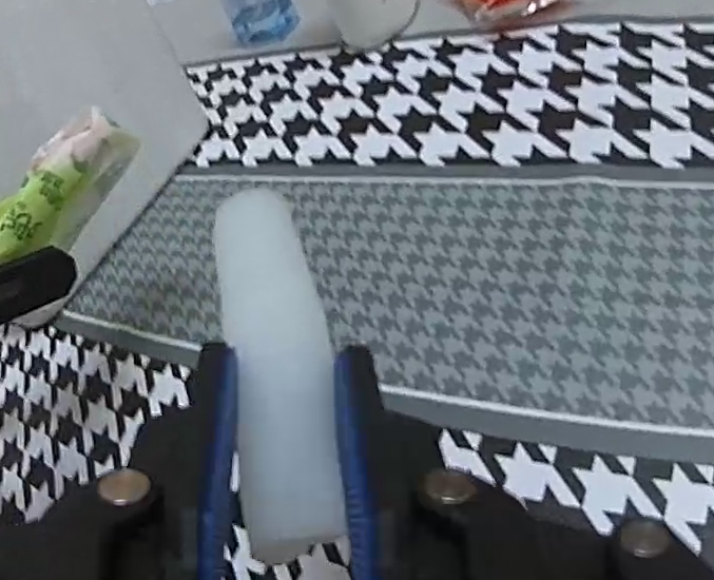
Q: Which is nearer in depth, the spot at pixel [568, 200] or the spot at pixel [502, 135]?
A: spot at pixel [568, 200]
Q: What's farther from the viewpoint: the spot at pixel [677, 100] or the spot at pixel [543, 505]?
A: spot at pixel [677, 100]
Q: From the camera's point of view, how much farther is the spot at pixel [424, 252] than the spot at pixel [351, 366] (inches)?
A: 5.6
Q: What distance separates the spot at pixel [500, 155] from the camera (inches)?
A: 11.0
